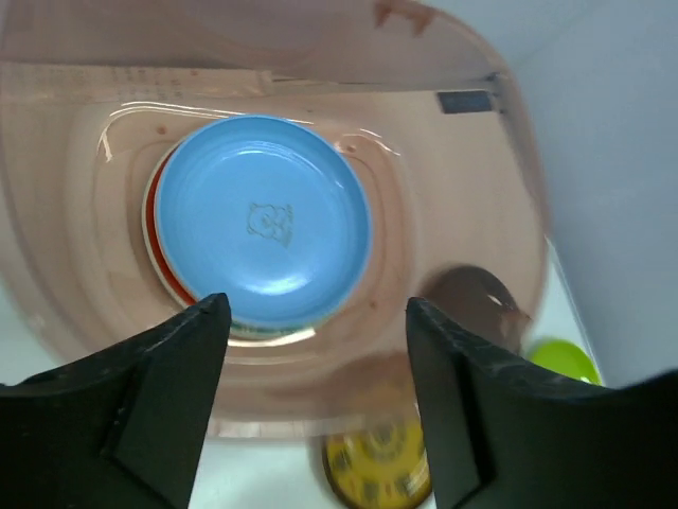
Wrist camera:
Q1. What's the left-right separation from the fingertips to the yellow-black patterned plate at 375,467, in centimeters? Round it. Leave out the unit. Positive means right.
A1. +5

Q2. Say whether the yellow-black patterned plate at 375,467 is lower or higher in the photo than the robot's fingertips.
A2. lower

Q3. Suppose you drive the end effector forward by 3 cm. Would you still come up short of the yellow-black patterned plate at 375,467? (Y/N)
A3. N

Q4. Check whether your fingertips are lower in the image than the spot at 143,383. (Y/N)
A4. N

